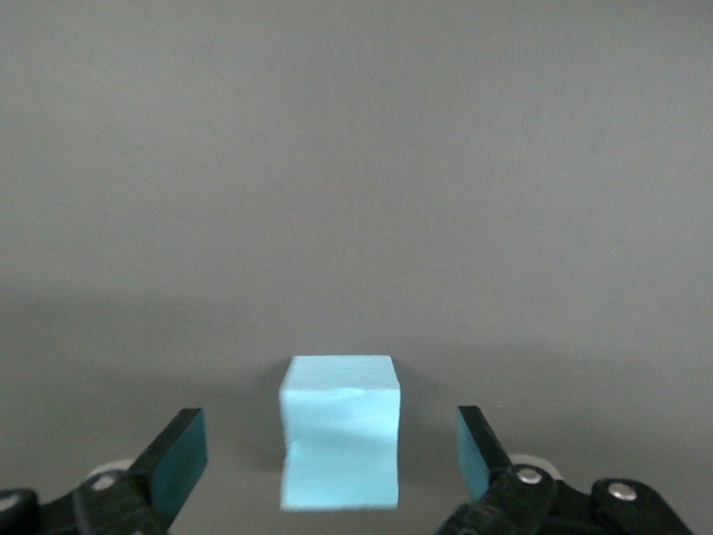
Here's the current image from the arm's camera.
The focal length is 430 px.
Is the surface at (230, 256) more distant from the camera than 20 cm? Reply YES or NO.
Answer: YES
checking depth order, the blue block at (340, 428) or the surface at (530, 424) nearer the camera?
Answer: The blue block at (340, 428)
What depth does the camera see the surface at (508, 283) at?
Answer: Approximately 27.4 cm
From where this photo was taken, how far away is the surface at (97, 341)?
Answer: Approximately 26.9 cm
